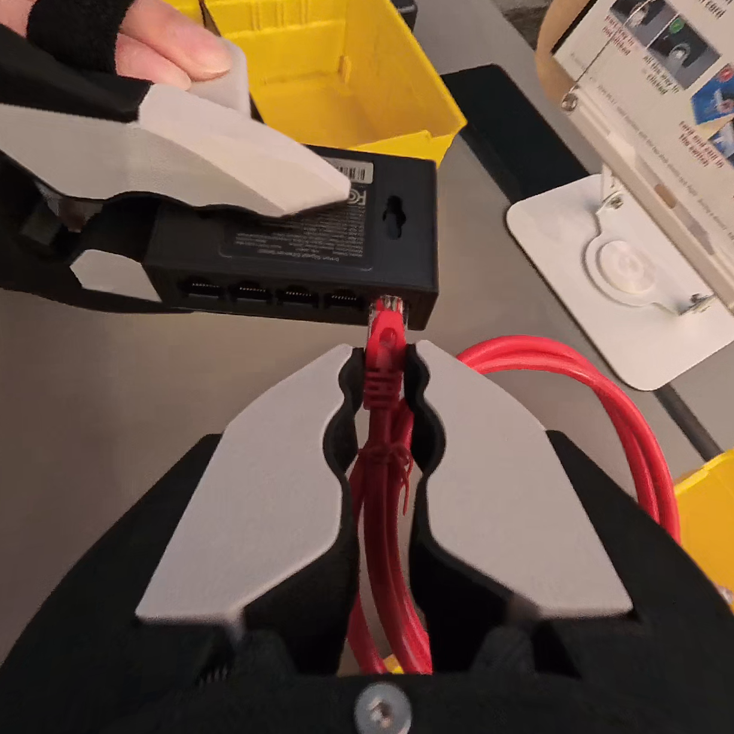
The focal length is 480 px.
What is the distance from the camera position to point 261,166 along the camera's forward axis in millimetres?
132

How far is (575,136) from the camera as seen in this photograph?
0.553m

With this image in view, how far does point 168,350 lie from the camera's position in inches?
14.86

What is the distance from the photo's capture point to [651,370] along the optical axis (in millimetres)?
430

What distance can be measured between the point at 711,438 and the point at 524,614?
45.6cm

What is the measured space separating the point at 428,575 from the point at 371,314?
0.295 ft

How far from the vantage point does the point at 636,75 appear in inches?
12.84

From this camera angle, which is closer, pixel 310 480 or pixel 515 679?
pixel 515 679

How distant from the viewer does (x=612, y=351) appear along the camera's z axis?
43.2 centimetres

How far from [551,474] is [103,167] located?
13.5 cm

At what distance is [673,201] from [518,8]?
7.164 feet

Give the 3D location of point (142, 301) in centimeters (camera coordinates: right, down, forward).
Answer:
(-8.3, -2.4, 18.4)

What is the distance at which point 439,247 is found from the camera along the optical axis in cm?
45.8

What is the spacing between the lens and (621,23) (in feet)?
1.073

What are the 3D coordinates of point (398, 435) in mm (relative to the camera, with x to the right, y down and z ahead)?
(10, 21, 141)

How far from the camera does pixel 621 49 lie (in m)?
0.330

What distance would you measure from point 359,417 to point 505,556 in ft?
0.998

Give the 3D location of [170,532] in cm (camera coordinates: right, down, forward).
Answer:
(-3.0, 2.6, 7.6)

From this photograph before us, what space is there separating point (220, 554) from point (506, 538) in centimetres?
4.3
